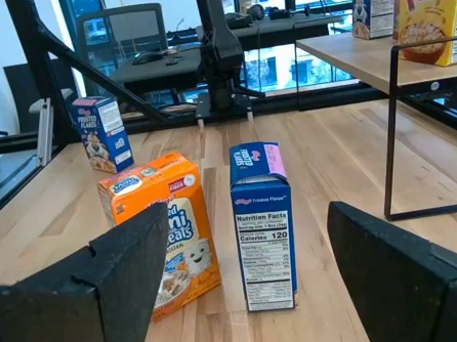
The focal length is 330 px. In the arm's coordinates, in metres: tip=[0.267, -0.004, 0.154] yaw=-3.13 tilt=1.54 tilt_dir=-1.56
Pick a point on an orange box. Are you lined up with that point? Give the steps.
Orange box: at (165, 181)
Spot straight below the gripper: below the image
Offset right in the image ≈ -0.060 m
Offset up in the image ≈ 0.136 m
Image right, in the arm's axes = (cos(yaw), sin(yaw)) = (cos(-3.13), sin(-3.13)) = (-1.000, -0.012)
Image up, in the arm's axes = (-sin(yaw), cos(yaw)) = (0.012, -1.000)
Move = offset right × image right + offset up × image up = -0.060 × (-1.000, -0.012) + 0.136 × (0.012, -1.000) = (0.062, -0.135) m
New position = tip + move = (0.267, -0.004) + (0.062, -0.135) = (0.329, -0.139) m
Distance to move = √(0.062² + (-0.135)²) = 0.149 m
Lined up (within 0.02 m)? 0.149 ≥ 0.02, so no
